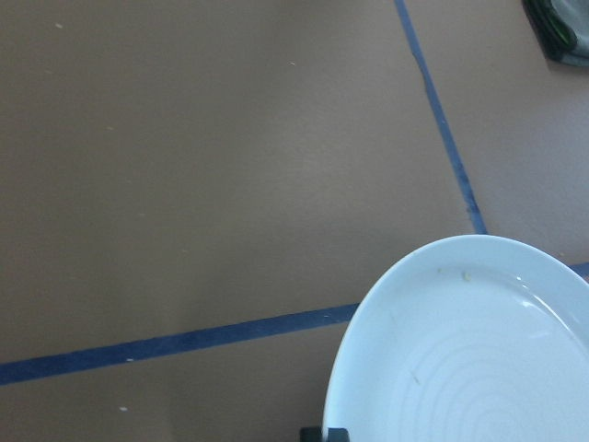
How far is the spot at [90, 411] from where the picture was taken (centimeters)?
Looks like 20.0 cm.
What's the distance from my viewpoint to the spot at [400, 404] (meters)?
Somewhere near 0.193 m.
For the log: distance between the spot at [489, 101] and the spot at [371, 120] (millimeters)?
Estimated: 113 mm.
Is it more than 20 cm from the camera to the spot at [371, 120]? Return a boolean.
True
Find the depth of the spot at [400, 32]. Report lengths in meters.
Roughly 0.348 m from the viewpoint.
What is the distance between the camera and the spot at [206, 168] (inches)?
The depth is 10.2 in.
